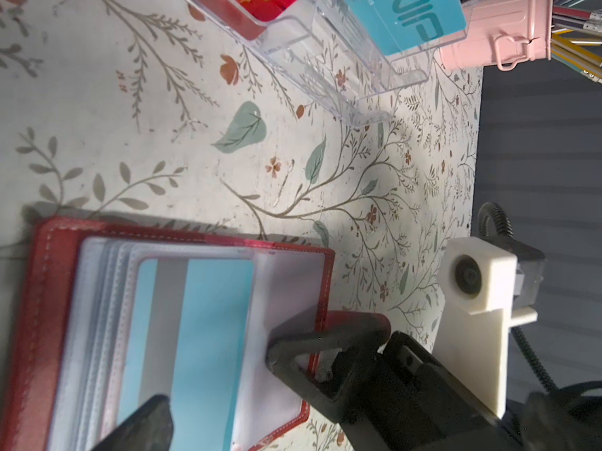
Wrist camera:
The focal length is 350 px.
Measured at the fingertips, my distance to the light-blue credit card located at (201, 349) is 75 millimeters.
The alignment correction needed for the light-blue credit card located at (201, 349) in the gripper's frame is 57 millimeters left and 23 millimeters down.
